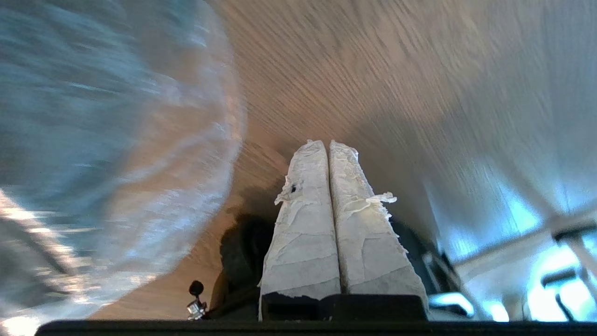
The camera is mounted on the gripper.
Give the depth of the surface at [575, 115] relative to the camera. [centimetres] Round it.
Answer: 54 centimetres
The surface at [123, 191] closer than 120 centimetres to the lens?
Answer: Yes
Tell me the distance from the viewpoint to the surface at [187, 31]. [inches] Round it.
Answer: 14 inches
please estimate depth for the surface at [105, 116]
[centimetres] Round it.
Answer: 43 centimetres
